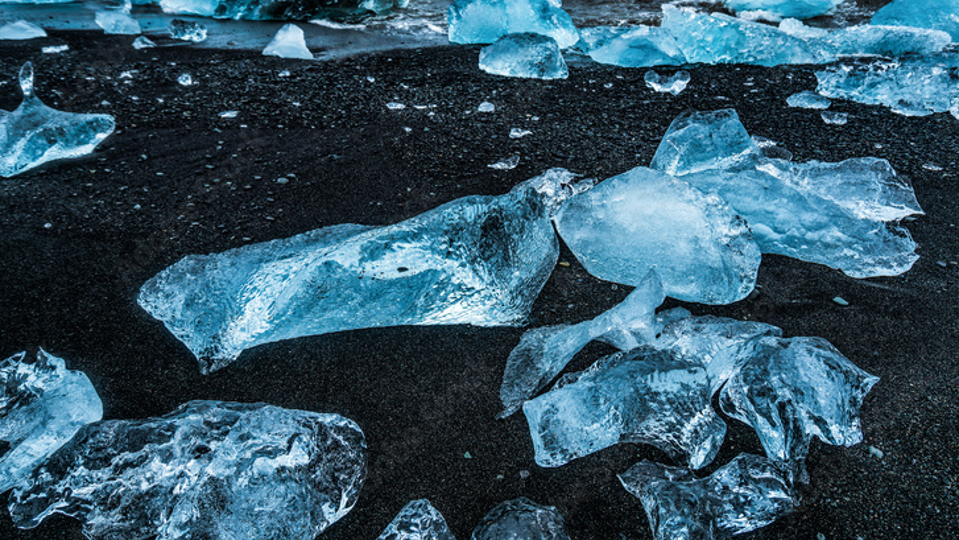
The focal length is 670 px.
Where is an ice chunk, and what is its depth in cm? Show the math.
Location: (368, 277)
Edge pixels: (151, 313), (554, 242)
Span in the image = sqrt((554 - 151)**2 + (313 - 242)**2) = 409 px
True span ~ 77.0 cm
Distance from the camera = focal length * true span / span in the image = 670 * 77.0 / 409 = 126.1 cm
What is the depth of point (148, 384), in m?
1.152
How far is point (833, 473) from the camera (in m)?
1.007
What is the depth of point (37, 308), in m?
1.312
